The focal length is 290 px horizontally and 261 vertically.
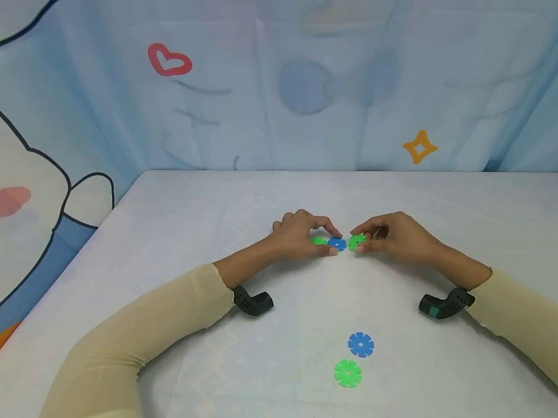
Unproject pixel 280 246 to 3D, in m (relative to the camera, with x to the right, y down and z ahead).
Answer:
(0.003, 0.061, 0.415)

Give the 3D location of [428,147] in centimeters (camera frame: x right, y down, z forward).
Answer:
(30.0, -13.8, 55.7)

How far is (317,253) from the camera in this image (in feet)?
1.461

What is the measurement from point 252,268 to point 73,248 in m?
0.348

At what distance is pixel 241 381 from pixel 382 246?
276mm

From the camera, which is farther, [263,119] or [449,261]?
[263,119]

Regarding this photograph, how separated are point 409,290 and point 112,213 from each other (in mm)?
574

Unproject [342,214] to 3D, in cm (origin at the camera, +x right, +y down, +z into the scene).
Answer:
(12.2, 1.1, 54.3)

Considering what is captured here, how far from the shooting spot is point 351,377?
1.115ft

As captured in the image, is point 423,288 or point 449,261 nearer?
point 449,261

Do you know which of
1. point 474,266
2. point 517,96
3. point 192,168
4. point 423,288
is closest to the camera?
point 474,266

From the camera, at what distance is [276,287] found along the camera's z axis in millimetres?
445

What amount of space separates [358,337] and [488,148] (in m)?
0.498

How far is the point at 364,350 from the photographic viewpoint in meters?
0.361

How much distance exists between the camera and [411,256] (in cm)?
39.1

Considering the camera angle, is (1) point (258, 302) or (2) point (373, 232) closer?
(1) point (258, 302)

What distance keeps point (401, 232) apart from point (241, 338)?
280 millimetres

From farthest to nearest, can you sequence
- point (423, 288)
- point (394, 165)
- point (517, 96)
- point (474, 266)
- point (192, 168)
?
point (192, 168)
point (394, 165)
point (517, 96)
point (423, 288)
point (474, 266)

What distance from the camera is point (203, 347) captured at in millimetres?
389

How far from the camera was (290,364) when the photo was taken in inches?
14.19

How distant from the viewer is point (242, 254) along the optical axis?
39.7 cm

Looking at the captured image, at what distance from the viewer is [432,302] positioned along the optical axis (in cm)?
36.7

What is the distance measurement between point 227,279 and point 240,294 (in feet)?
0.100
